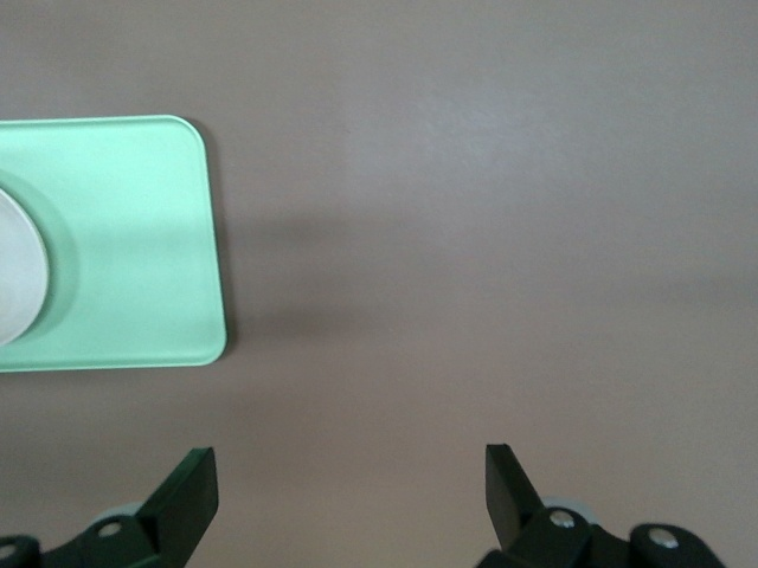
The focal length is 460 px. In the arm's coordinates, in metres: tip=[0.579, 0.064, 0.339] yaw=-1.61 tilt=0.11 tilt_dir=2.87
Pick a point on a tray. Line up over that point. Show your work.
Tray: pixel (114, 192)
Spot straight below the gripper: (376, 272)
Error right in the image ~ -0.271 m
Error up in the image ~ 0.089 m
Image right, in the arm's axes = (cos(yaw), sin(yaw)) = (cos(-1.61), sin(-1.61)) = (-0.039, -0.999)
Image up, in the arm's axes = (-sin(yaw), cos(yaw)) = (0.999, -0.039)
Move = error right * image right + error up * image up = -0.271 * (-0.039, -0.999) + 0.089 * (0.999, -0.039) = (0.099, 0.267) m
Target = tip + move = (0.579, 0.064) + (0.099, 0.267) = (0.678, 0.331) m
Distance to move = sqrt(0.099**2 + 0.267**2) = 0.285 m
Lined up before moving (within 0.02 m)? 0.285 >= 0.02, so no
